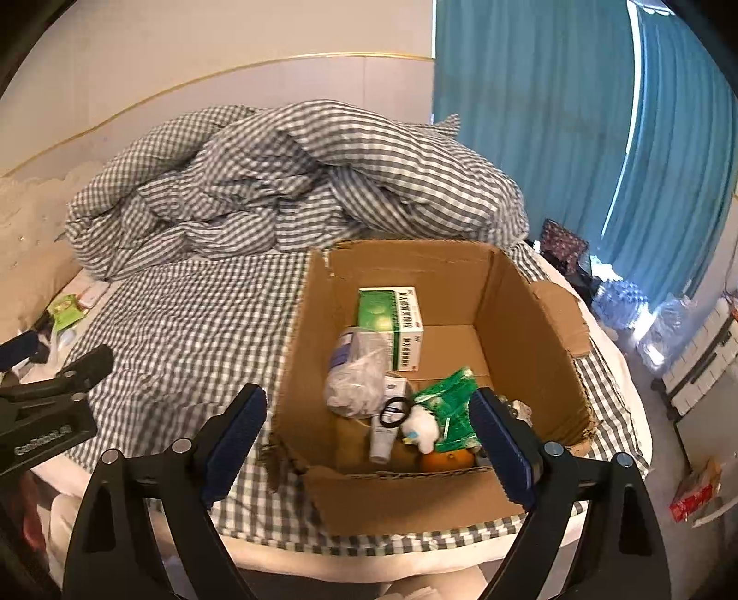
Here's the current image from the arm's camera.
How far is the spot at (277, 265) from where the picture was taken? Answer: About 58.1 centimeters
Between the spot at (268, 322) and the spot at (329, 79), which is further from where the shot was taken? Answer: The spot at (329, 79)
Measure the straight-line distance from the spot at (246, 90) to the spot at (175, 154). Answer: About 84.4 centimeters
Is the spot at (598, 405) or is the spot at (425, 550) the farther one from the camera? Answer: The spot at (598, 405)
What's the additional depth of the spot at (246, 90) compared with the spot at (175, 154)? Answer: About 48.0 centimeters
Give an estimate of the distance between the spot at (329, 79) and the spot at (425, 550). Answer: About 156.7 centimeters
